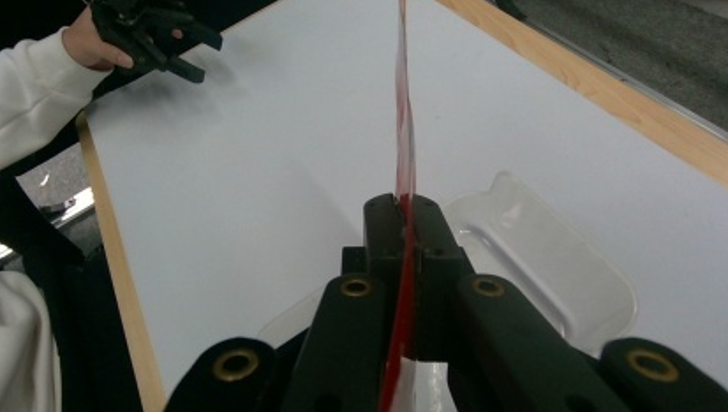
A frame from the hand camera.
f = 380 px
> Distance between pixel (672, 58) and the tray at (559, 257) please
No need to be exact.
50in
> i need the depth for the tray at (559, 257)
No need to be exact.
12in
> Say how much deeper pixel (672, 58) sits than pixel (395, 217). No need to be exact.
42in
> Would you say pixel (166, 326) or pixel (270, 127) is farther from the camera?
pixel (270, 127)
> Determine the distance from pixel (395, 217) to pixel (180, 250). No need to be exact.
15in
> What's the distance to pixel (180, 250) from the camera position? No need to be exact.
16in
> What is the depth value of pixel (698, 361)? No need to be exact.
11in
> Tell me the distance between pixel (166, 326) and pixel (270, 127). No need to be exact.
10in
